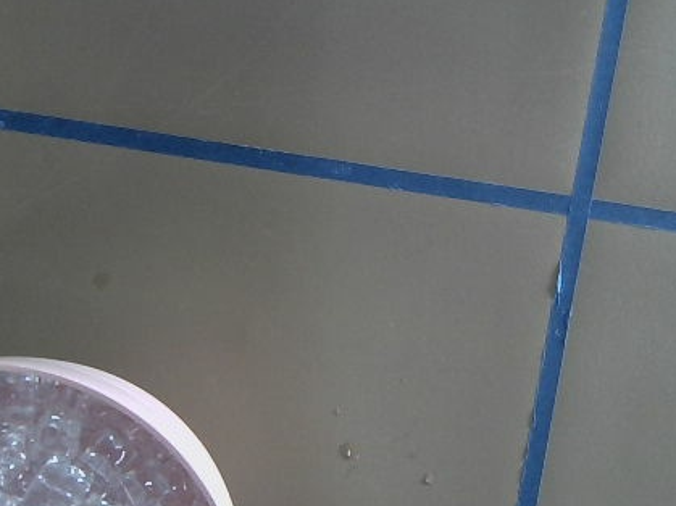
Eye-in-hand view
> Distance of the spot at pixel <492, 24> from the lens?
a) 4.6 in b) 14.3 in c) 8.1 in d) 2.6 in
b
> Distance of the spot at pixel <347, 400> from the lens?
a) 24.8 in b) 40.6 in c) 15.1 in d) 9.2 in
c
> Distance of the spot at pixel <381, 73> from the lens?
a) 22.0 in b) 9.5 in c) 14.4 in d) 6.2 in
c
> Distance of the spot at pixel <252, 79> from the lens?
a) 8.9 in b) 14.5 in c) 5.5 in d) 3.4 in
b
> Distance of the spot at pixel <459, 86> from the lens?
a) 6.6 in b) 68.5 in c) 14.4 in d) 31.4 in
c
